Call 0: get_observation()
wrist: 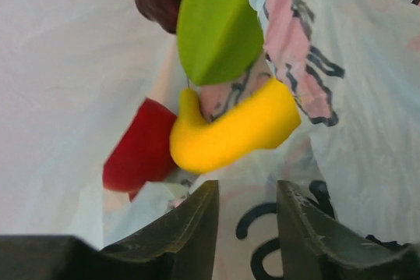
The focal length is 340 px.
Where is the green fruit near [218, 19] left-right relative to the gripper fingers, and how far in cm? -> left 1.6
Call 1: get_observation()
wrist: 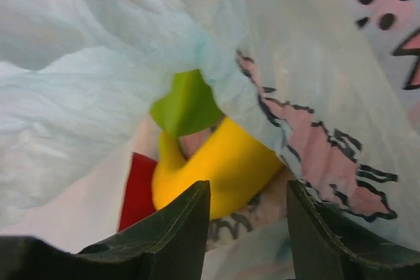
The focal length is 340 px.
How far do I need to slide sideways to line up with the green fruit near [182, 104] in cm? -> left 3.4
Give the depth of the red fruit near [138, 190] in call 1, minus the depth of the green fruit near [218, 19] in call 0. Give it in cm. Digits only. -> 3.2
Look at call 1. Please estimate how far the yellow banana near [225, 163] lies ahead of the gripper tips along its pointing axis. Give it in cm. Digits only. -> 1.5
